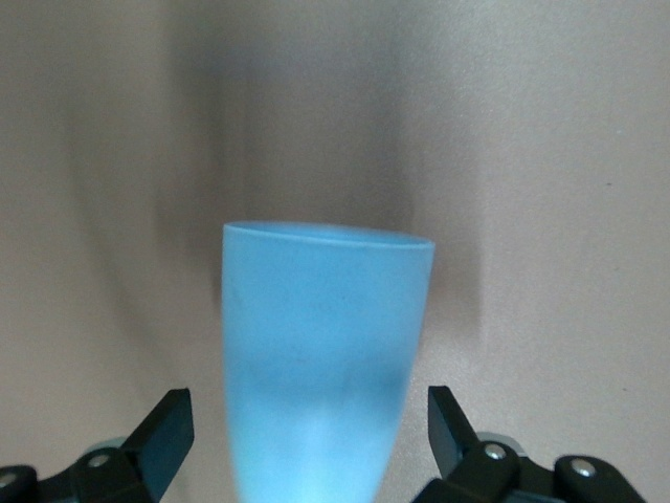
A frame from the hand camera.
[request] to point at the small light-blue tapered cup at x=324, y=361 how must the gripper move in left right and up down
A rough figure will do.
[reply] 1 centimetre right and 3 centimetres up should do it.
